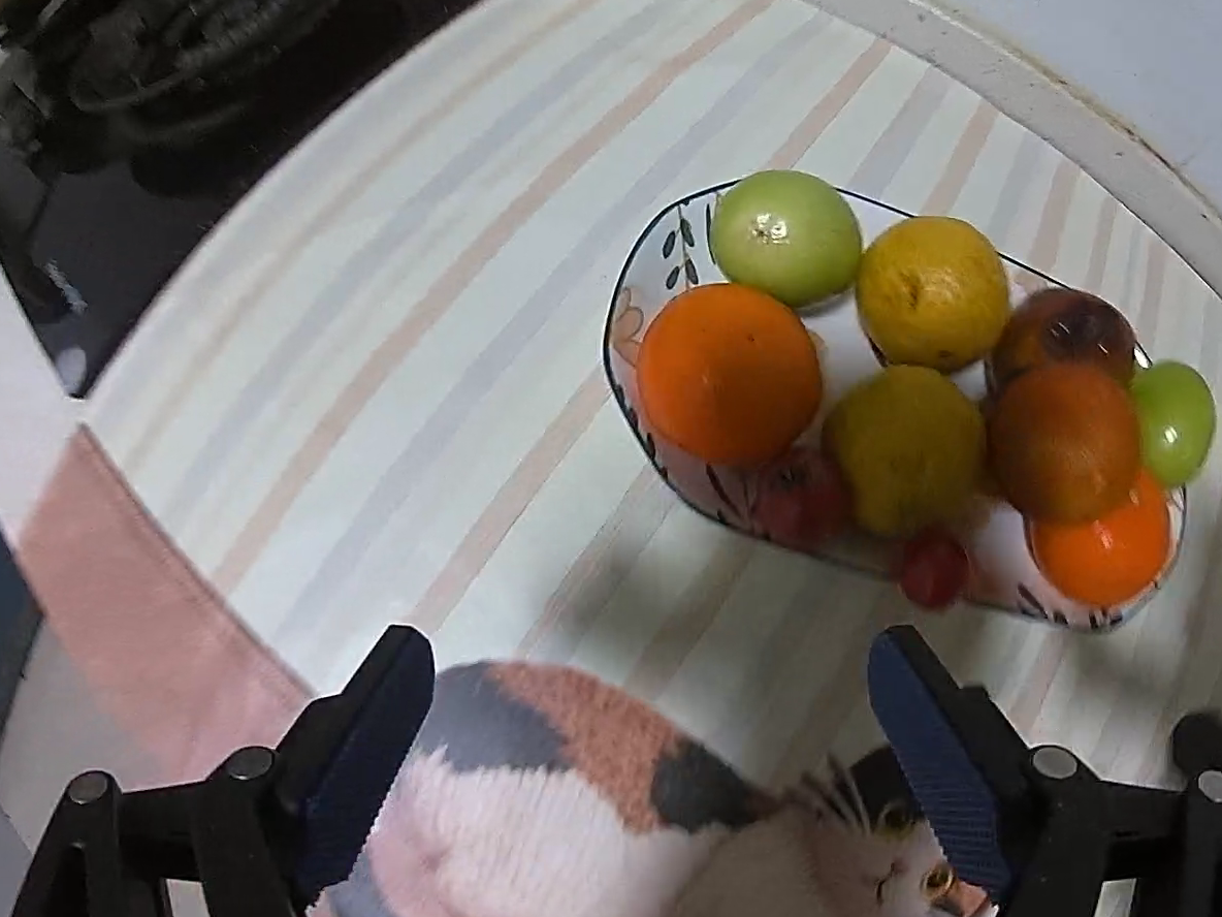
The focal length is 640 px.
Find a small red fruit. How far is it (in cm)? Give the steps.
Position in the image: (806, 507)
Endpoints: (759, 527), (842, 475)
Size in the image = sqrt((842 - 759)**2 + (527 - 475)**2) = 98 px
Physical size ~ 3.2 cm
Depth = focal length * physical size / size in the image = 640 * 3.2 / 98 = 20.9 cm
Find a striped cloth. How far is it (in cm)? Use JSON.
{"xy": [359, 410], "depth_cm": 24.3}
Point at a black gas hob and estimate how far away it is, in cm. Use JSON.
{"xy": [192, 56], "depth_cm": 27.1}
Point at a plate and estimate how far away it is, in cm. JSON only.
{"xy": [669, 260], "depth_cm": 24.6}
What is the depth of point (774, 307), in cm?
20.3
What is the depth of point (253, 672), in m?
0.21
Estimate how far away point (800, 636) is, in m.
0.23
